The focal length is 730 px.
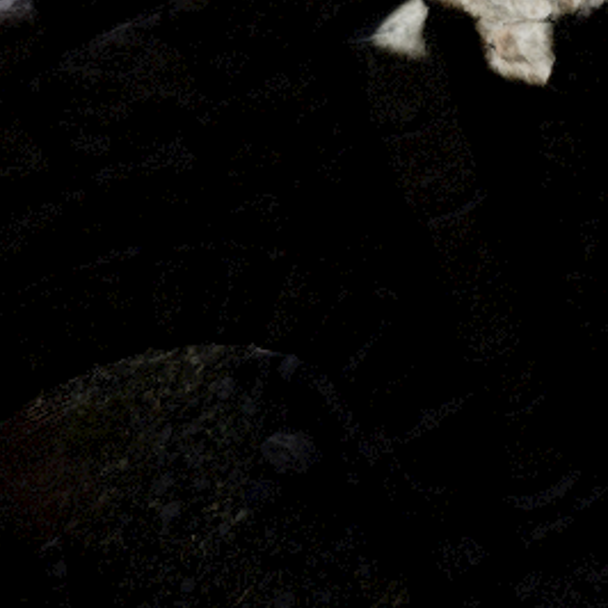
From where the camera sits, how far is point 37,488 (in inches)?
347

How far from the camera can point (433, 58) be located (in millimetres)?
3265

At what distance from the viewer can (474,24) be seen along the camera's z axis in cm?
345

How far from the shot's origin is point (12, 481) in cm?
915

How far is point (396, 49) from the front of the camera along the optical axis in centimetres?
317

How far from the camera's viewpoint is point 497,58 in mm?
3504
